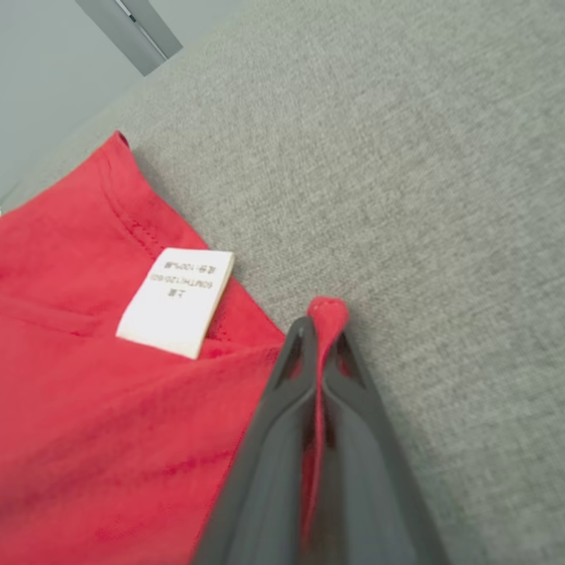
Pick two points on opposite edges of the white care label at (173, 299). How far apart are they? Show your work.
Actual size ≈ 3.2 cm
Endpoints: (155, 347), (194, 249)
Apparent size = √((194 - 155)² + (347 - 249)²) = 105 px
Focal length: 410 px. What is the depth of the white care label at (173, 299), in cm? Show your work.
Depth = focal length · actual size / apparent size = 410 · 3.2 / 105 = 12.5 cm
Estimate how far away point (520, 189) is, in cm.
9.0
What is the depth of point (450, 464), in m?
0.074
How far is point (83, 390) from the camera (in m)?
0.113
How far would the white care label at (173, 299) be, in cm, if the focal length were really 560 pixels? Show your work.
Depth = focal length · actual size / apparent size = 560 · 3.2 / 105 = 17.1 cm
